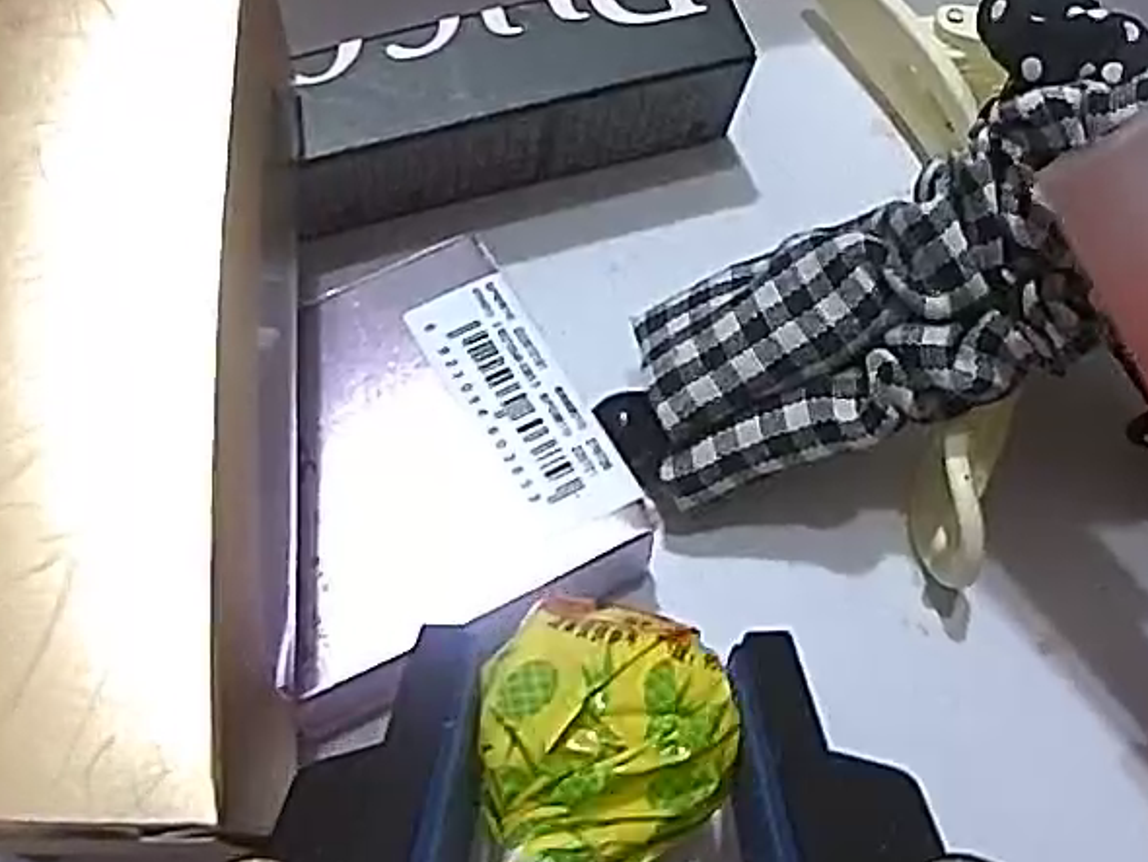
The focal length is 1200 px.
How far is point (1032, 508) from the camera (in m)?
0.16
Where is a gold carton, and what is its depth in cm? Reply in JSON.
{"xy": [34, 376], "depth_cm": 10.2}
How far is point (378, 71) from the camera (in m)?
0.16
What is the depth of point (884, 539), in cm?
15.7
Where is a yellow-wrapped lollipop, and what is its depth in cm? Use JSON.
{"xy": [598, 718], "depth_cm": 10.4}
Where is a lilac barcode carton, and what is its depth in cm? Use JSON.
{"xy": [444, 438], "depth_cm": 14.5}
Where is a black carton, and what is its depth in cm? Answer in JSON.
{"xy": [518, 96], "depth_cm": 16.2}
